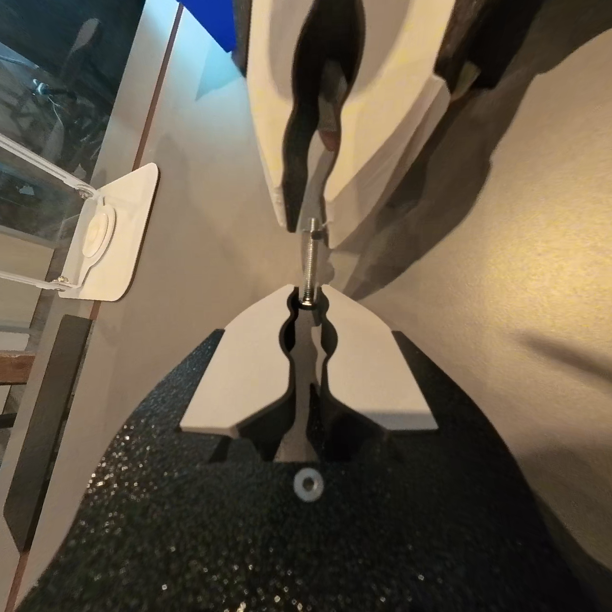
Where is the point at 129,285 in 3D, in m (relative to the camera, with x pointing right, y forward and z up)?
(-0.190, 0.277, 0.022)

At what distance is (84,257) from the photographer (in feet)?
1.13

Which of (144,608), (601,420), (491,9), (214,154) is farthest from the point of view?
(214,154)

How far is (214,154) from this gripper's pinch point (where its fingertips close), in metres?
0.19

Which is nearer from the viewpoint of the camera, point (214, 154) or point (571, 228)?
point (571, 228)

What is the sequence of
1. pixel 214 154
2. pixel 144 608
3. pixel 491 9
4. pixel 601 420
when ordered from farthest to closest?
pixel 214 154, pixel 601 420, pixel 491 9, pixel 144 608

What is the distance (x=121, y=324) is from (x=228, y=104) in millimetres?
246

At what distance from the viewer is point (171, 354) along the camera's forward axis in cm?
21.2

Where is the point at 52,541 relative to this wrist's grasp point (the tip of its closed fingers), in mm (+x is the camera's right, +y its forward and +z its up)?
(-245, 103, -236)

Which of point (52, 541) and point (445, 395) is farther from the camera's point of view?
point (52, 541)

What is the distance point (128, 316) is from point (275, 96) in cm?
25.8

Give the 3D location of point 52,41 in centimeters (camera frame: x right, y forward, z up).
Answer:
(-71.6, 72.4, 74.6)

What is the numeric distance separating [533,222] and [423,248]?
41 mm

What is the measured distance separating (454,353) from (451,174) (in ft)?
0.28

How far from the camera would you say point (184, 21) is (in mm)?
360

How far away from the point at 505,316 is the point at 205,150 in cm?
28.3

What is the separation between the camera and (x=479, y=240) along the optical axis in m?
0.11

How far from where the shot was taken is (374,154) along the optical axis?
75 mm

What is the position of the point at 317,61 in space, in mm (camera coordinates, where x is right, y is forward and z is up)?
(4, 91, 86)

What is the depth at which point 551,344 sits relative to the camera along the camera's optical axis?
9.3 centimetres

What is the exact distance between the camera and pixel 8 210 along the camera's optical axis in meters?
2.80

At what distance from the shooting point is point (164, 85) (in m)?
0.35

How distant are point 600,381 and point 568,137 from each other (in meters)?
0.10

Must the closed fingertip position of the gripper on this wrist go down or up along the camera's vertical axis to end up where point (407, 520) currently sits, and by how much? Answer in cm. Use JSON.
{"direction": "down", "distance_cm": 4.7}

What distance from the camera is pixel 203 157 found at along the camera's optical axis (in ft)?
0.83

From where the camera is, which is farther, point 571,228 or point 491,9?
point 571,228

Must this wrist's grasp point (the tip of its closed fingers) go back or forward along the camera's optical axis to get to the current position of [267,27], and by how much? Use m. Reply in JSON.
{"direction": "back", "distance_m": 0.059}
